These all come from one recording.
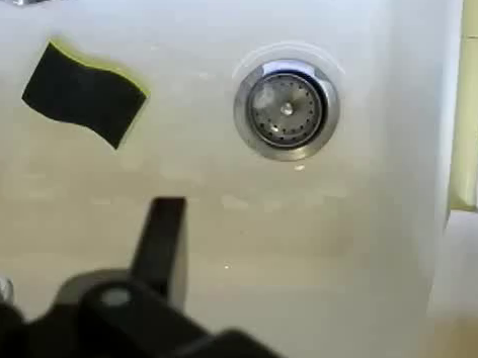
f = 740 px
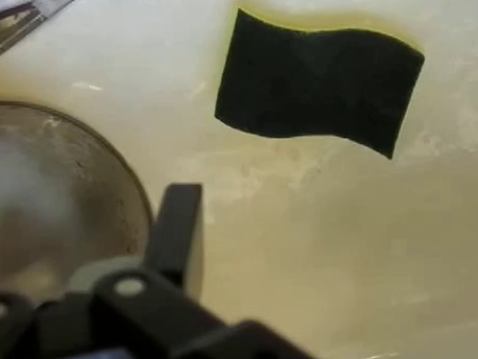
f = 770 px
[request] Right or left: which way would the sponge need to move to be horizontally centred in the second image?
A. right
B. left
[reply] B
